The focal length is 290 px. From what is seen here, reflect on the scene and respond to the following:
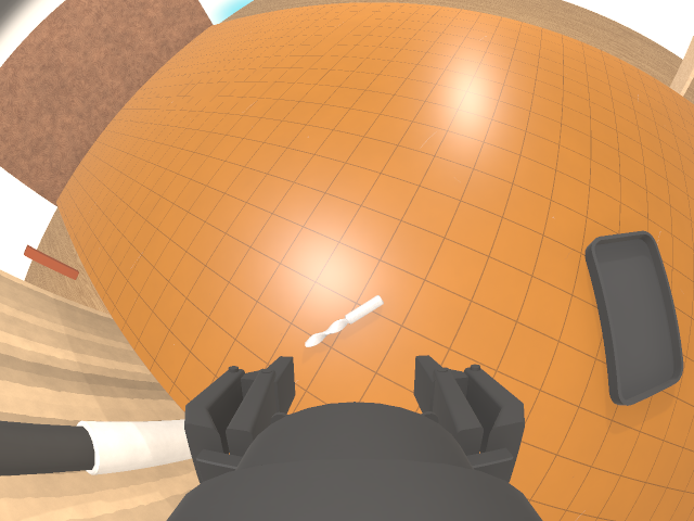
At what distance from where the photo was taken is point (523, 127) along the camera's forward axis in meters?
0.302

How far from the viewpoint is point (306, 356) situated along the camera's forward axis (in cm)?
26.3

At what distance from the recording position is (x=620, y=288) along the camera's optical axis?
0.203 meters

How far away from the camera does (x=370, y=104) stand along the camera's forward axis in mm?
373

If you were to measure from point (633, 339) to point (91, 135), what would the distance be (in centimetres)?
135.5

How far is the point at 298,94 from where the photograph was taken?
16.66 inches

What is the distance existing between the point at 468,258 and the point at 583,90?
1.265 ft

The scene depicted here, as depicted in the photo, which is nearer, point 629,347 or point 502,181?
point 629,347

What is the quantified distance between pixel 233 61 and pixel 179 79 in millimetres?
213

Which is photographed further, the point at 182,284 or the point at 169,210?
the point at 169,210

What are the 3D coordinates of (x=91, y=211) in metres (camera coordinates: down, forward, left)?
(-0.115, 0.492, 0.597)

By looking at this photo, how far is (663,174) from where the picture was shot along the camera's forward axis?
225mm

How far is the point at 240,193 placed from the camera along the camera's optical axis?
363 mm

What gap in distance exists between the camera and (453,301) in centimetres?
25.0

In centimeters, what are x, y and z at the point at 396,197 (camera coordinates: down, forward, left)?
(-6.8, 30.5, -5.3)

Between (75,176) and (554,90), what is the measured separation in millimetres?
1253

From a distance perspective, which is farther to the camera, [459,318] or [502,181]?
[502,181]
